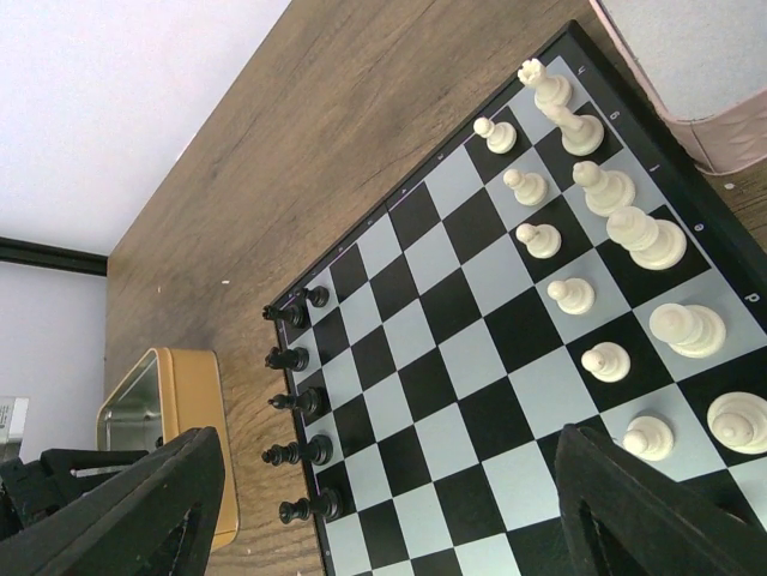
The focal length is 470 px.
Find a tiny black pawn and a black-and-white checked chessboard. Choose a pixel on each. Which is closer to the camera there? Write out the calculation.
Tiny black pawn: at (294, 359), depth: about 32.8 cm
Black-and-white checked chessboard: at (446, 365), depth: about 25.0 cm
Depths: 25.0 < 32.8
Closer: black-and-white checked chessboard
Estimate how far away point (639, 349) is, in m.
0.185
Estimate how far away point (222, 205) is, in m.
0.512
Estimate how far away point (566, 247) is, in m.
0.212
